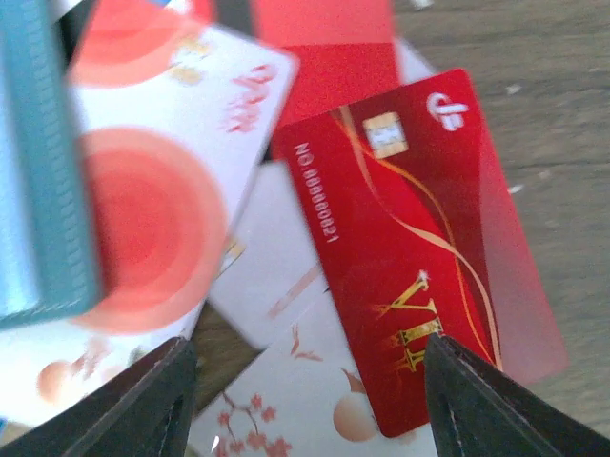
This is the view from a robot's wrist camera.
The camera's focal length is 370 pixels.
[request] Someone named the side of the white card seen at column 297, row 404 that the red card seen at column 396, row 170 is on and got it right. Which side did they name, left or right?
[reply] Right
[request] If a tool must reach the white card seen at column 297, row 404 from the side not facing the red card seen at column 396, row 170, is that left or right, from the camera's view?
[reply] Left
